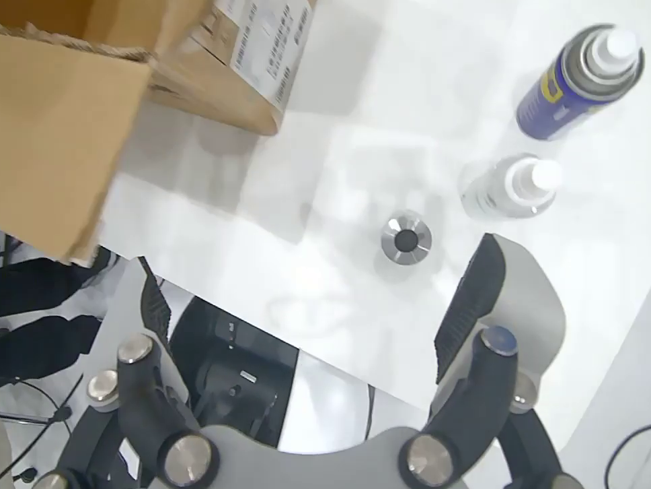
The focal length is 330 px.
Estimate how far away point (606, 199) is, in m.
0.251
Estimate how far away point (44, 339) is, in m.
0.909
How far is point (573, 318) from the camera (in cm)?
25.9
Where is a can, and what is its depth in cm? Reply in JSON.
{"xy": [568, 91], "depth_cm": 17.9}
